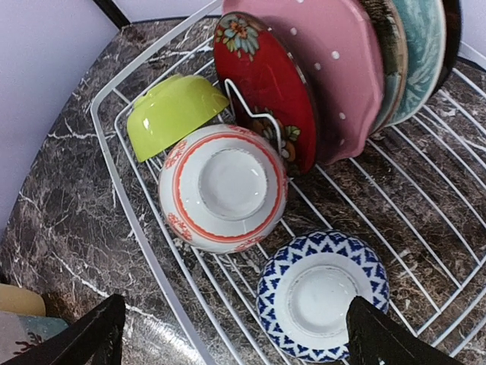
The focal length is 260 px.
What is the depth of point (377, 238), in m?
0.22
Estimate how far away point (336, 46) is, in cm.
15.4
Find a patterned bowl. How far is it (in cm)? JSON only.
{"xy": [223, 179], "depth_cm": 17.3}
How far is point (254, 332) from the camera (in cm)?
22.9
